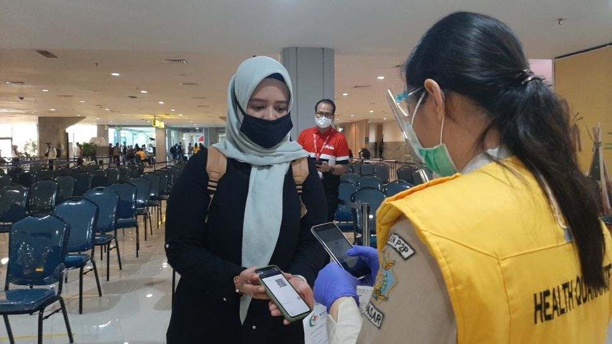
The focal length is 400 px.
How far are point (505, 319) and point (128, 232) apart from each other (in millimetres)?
7497

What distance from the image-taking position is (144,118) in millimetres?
26641

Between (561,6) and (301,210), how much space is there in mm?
4923

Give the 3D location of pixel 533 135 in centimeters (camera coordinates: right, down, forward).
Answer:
(36, -6, 63)

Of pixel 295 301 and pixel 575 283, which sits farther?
pixel 295 301

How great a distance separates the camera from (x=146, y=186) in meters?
6.71

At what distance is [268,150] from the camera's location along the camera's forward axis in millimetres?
1420

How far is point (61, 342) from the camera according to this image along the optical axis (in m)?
3.17

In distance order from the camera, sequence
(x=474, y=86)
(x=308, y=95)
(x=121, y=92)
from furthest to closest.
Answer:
(x=121, y=92), (x=308, y=95), (x=474, y=86)

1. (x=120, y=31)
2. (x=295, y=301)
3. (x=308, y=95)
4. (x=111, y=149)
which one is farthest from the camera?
(x=111, y=149)

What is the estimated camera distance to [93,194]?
15.9ft

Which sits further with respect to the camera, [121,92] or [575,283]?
[121,92]

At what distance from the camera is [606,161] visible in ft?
21.6

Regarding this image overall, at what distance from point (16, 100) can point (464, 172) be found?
61.6 feet

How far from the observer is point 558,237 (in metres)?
0.59

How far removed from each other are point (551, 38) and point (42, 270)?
23.3ft

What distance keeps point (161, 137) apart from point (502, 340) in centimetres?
3355

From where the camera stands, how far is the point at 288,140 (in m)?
1.54

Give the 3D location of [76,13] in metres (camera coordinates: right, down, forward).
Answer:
(-2.76, -1.90, 4.84)

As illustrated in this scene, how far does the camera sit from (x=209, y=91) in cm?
1332

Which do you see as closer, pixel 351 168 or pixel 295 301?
pixel 295 301

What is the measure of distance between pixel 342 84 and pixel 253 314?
36.5ft

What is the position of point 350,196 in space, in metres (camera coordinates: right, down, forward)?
(0.58, 0.32, 5.23)
